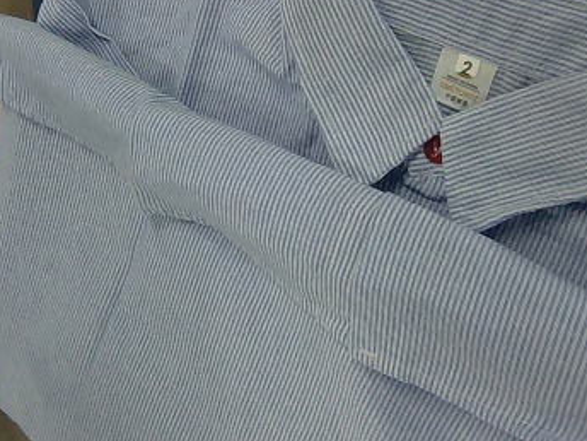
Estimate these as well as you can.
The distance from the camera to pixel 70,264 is 46.8 cm.
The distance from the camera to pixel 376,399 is 38.0 cm.
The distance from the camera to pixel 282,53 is 37.3 cm.
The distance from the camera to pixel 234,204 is 36.6 cm.
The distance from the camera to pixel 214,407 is 43.0 cm.
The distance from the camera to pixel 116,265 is 44.9 cm.
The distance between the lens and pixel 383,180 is 36.4 cm.
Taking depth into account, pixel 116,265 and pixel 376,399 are 16.6 cm apart.
